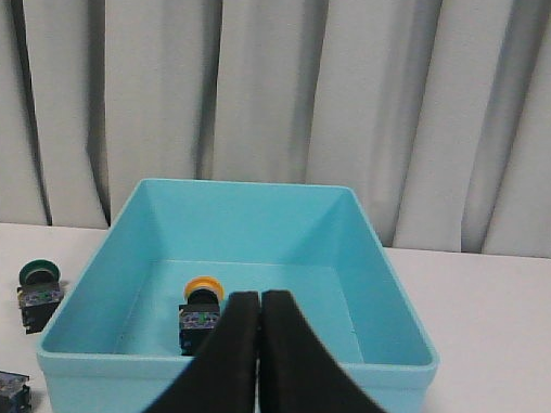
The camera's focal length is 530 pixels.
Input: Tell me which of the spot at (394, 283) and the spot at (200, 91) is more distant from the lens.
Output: the spot at (200, 91)
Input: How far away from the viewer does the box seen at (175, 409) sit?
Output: 6.9 cm
